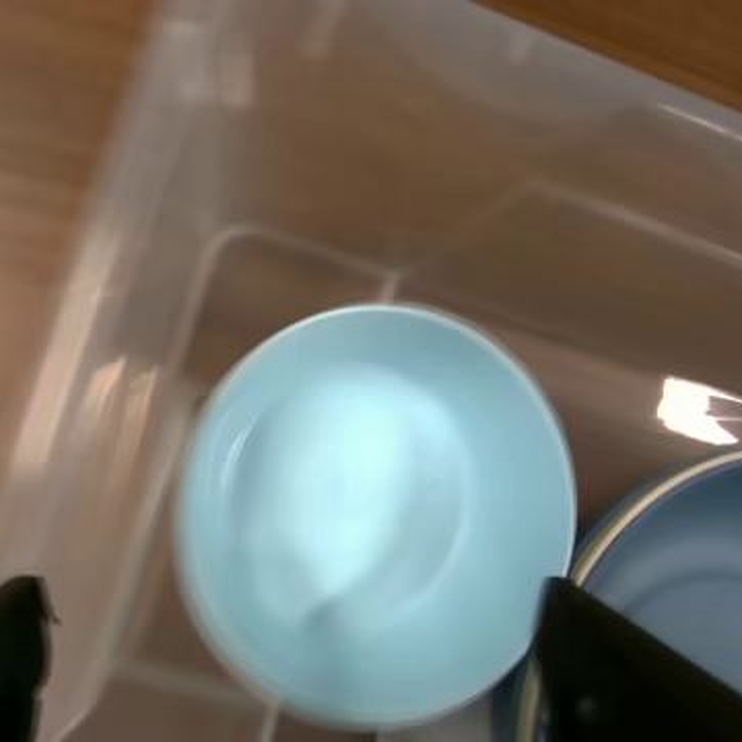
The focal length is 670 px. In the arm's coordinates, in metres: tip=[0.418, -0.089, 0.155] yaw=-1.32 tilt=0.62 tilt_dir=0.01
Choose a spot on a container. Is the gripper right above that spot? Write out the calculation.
Container: at (384, 151)
Spot straight below the gripper: (226, 530)
Error right in the image ≈ 0.040 m
Error up in the image ≈ 0.113 m
Image right, in the arm's axes = (cos(yaw), sin(yaw)) = (cos(-1.32), sin(-1.32)) = (0.248, -0.969)
Image up, in the arm's axes = (-sin(yaw), cos(yaw)) = (0.969, 0.248)
Move = error right · image right + error up · image up = 0.040 · (0.248, -0.969) + 0.113 · (0.969, 0.248) = (0.119, -0.011) m
New position = tip + move = (0.418, -0.089) + (0.119, -0.011) = (0.537, -0.100) m
Distance to move = √(0.119² + (-0.011)²) = 0.120 m
Lined up (within 0.02 m)? 0.120 ≥ 0.02, so no
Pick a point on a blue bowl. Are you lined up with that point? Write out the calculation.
Blue bowl: at (374, 522)
Spot straight below the gripper: (226, 530)
Error right in the image ≈ 0.053 m
Error up in the image ≈ 0.002 m
Image right, in the arm's axes = (cos(yaw), sin(yaw)) = (cos(-1.32), sin(-1.32)) = (0.248, -0.969)
Image up, in the arm's axes = (-sin(yaw), cos(yaw)) = (0.969, 0.248)
Move = error right · image right + error up · image up = 0.053 · (0.248, -0.969) + 0.002 · (0.969, 0.248) = (0.015, -0.051) m
New position = tip + move = (0.418, -0.089) + (0.015, -0.051) = (0.433, -0.140) m
Distance to move = √(0.015² + (-0.051)²) = 0.053 m
Lined up (within 0.02 m)? 0.053 ≥ 0.02, so no
